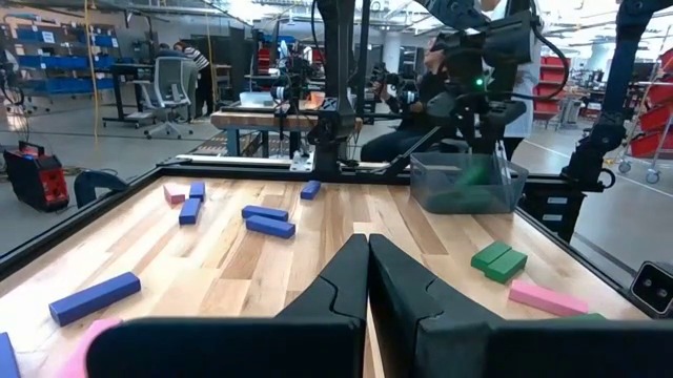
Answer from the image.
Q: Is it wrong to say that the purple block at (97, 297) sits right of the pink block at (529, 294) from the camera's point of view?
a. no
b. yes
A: b
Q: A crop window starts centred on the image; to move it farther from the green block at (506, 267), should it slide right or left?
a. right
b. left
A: b
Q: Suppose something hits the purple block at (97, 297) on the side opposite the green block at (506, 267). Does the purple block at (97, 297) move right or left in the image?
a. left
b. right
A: b
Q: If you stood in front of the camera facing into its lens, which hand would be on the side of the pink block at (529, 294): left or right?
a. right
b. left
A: b
